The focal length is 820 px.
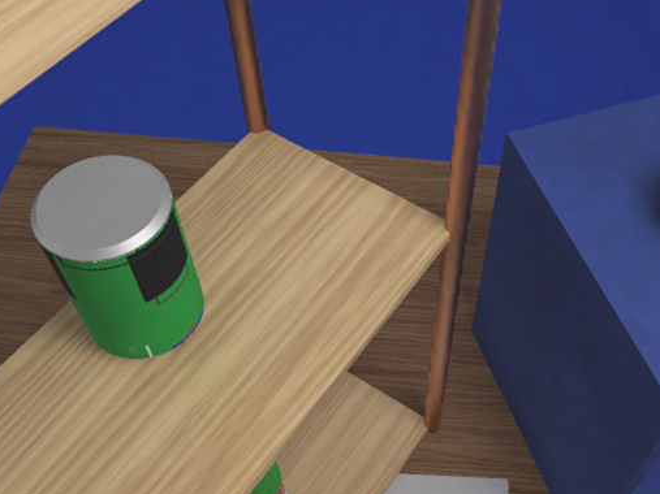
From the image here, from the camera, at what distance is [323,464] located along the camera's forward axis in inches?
31.36

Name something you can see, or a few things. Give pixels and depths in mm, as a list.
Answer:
- can [120, 255]: 431 mm

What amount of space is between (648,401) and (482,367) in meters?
0.34

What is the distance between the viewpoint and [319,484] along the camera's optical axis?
2.573 feet

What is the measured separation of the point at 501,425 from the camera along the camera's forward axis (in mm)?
820

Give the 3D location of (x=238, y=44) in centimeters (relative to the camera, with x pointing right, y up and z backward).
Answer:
(-6.1, 13.6, -56.7)

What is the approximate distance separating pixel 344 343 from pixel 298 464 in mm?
325

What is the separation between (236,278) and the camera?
1.801ft

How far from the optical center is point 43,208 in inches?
17.60

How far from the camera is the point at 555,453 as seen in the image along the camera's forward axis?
0.73 metres

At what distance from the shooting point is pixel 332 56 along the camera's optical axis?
2280mm

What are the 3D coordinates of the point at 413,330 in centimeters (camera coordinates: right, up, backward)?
(9.2, -9.3, -89.5)

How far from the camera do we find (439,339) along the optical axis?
675mm
